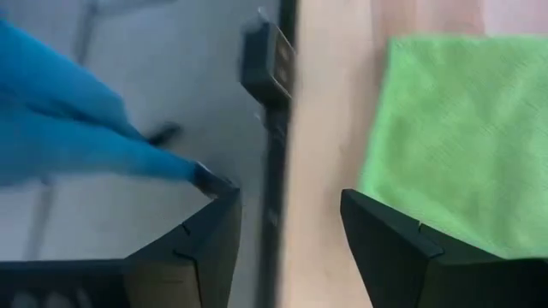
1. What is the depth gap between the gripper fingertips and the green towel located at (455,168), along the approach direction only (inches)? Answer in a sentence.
Counting only the direction the gripper points, the green towel located at (455,168) is ahead of the jaw tips by 2.8 in.
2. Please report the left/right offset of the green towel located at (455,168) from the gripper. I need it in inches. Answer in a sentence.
Measured sideways from the fingers, the position of the green towel located at (455,168) is 4.3 in to the right.
